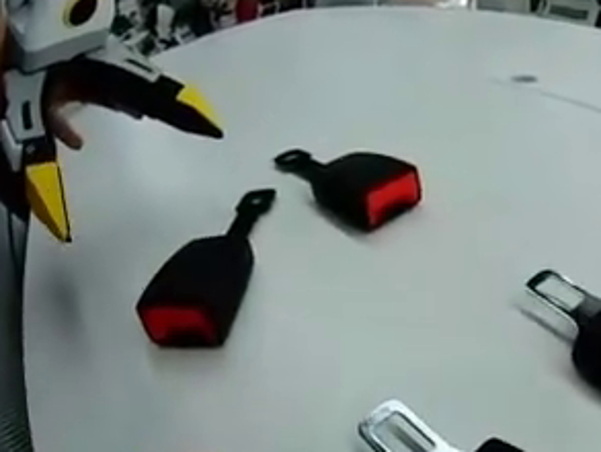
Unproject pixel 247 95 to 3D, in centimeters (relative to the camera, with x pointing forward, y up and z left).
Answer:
(68.7, 21.1, 9.4)

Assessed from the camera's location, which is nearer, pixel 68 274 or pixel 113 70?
pixel 113 70

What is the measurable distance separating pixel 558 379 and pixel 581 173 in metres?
0.209

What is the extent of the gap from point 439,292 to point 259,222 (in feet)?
0.517

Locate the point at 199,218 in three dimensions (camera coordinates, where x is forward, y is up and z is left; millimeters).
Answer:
(365, 8, 87)

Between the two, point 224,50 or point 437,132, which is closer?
point 437,132

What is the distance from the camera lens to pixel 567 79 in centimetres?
51.0

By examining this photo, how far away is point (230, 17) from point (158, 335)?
537.7cm

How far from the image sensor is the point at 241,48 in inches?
48.33

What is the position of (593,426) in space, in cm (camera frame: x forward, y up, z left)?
(13.3, -8.2, -11.7)

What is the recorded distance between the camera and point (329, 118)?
0.499 meters

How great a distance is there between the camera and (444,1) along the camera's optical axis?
510.5cm

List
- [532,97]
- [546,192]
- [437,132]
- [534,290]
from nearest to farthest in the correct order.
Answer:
[534,290]
[546,192]
[437,132]
[532,97]

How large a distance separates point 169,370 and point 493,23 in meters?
1.114

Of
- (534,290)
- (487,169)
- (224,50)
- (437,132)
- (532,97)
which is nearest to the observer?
(534,290)

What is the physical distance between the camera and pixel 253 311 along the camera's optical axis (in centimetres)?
25.0

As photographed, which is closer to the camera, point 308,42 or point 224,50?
point 308,42

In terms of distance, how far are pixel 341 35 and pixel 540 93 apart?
67.4 centimetres

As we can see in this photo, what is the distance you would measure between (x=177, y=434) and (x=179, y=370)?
0.041 meters

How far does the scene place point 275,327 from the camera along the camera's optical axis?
9.24 inches

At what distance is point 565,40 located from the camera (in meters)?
0.749

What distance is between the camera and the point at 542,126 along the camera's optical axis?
37.9cm

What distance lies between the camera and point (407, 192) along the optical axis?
0.286m
